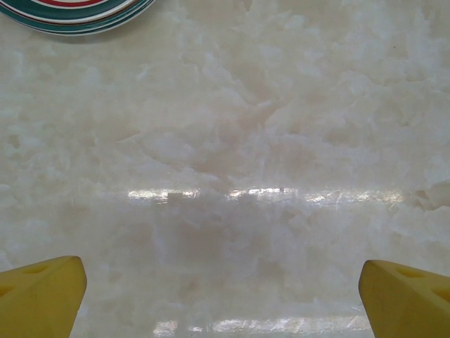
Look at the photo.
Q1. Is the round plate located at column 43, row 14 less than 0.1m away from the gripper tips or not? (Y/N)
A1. N

